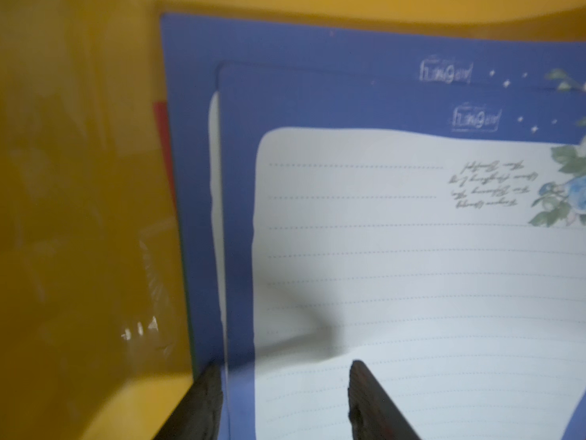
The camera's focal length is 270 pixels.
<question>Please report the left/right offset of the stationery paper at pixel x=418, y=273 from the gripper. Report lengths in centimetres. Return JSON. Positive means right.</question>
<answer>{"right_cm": 4.7}</answer>
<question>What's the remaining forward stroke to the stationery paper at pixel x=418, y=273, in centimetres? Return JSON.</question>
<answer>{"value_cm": 1.4}</answer>
